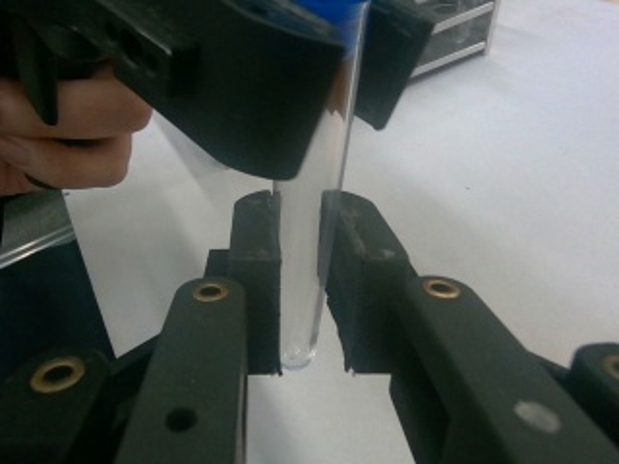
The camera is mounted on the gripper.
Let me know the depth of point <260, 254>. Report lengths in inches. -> That's 3.0 inches.
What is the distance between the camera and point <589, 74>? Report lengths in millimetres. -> Its depth is about 325 millimetres.
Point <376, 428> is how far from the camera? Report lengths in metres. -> Around 0.165 metres.
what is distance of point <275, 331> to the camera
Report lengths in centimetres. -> I'd estimate 7.9 centimetres.
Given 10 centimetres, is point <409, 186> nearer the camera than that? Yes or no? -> No.
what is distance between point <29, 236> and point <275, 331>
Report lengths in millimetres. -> 1309 millimetres or so.
